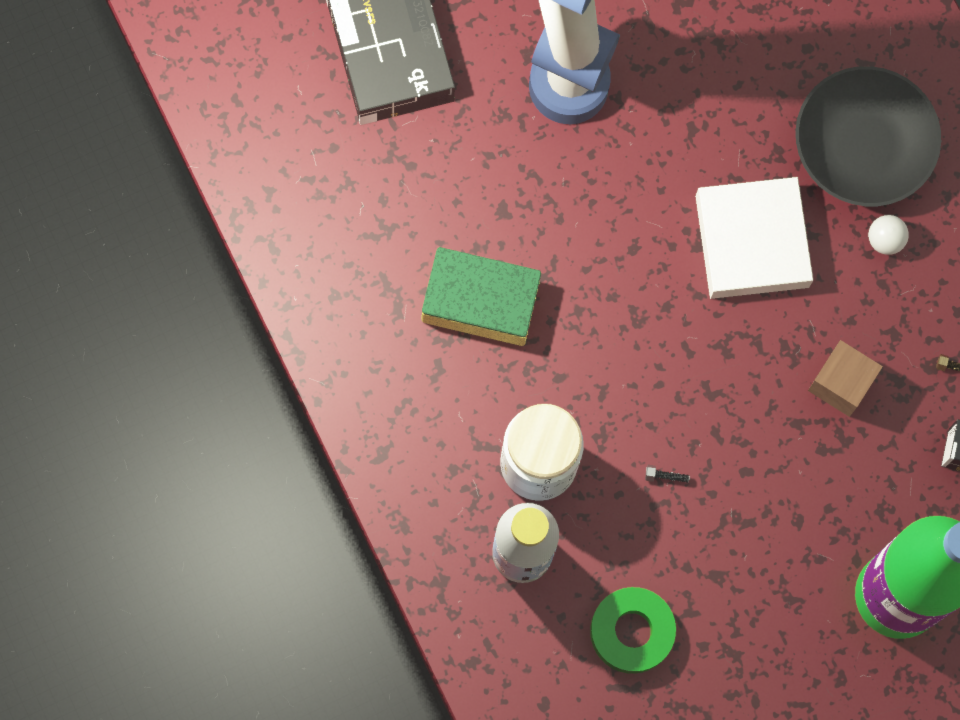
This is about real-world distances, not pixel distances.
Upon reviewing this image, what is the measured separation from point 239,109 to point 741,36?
17.93 inches

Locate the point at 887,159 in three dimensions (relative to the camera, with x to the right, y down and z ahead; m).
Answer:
(0.363, -0.179, 2.515)

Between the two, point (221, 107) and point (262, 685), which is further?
point (262, 685)

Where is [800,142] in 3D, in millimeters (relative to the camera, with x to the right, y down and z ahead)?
(283, -192, 2490)

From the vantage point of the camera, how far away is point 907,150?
8.249ft

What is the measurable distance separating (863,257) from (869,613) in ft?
1.060

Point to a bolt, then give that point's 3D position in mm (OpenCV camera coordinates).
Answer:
(664,475), at (160, 100, 2442)

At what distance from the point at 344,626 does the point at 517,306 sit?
75.3 centimetres

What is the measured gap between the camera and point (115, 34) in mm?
3228

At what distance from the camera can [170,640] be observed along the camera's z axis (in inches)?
121.21

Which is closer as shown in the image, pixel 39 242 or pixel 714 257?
pixel 714 257

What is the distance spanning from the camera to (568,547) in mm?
2435

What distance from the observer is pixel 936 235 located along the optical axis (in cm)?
250.5

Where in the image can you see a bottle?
(525, 542)

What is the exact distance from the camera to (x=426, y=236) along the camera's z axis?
8.176 ft

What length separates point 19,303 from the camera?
3156 mm

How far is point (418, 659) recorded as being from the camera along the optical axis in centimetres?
308.2

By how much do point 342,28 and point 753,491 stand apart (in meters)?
0.543
